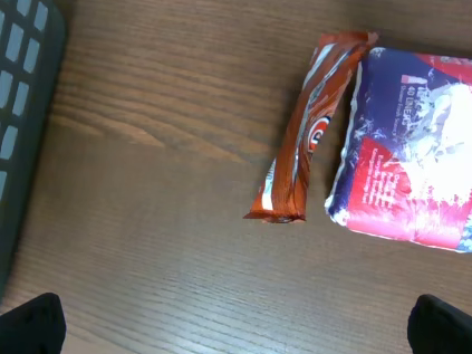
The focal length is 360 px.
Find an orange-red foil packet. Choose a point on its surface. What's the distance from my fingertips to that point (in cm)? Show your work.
Where the fingertips would meet: at (232, 314), depth ≈ 9.5 cm
Orange-red foil packet: at (280, 201), depth ≈ 26.7 cm
Ahead = object depth - fingertip depth = 26.7 - 9.5 = 17.2 cm
Right of the fingertips ≈ 3.4 cm
Down from the fingertips ≈ -2.3 cm
Total distance = √(ahead² + right² + down²) = √(17.2² + 3.4² + (-2.3)²) = 17.7 cm
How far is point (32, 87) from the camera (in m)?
0.31
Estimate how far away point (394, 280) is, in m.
0.29
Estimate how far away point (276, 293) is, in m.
0.30
